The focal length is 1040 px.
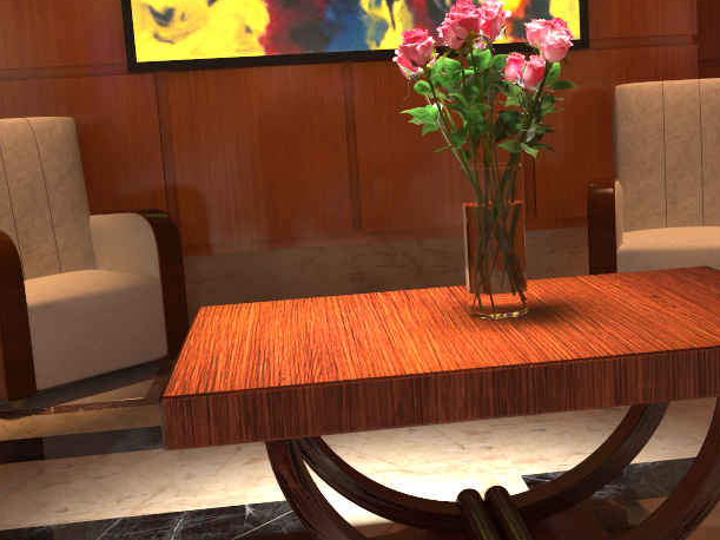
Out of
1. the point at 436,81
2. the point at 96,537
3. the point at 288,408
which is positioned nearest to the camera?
the point at 288,408

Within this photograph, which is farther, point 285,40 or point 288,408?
point 285,40

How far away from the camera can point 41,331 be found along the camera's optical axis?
360 centimetres

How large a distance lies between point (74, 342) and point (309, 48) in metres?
1.63

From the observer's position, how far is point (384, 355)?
1.76 metres

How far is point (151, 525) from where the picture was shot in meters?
2.51

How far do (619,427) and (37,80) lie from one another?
316 centimetres

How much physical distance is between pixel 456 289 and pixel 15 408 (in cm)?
192

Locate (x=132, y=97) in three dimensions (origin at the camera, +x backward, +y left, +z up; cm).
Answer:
(-453, 97, 74)

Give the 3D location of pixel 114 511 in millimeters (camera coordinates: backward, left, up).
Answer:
(-2617, 598, -590)

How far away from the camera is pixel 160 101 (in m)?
4.56

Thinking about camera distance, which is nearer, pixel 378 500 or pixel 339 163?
pixel 378 500

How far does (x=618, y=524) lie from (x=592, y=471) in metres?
0.17

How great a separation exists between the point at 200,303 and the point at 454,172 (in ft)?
4.18

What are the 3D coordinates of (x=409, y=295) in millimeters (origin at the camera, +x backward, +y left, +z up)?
(-2272, -108, -55)

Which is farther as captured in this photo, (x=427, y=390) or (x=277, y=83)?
(x=277, y=83)

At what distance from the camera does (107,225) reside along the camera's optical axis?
409 cm

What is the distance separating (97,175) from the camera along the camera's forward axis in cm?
457

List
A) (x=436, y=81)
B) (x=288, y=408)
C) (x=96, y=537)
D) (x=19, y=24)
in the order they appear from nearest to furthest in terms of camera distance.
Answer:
(x=288, y=408), (x=436, y=81), (x=96, y=537), (x=19, y=24)

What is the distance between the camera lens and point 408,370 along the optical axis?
1649mm

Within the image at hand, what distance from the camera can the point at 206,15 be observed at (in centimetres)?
443

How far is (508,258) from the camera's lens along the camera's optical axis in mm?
1949

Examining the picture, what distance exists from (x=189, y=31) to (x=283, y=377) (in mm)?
3074
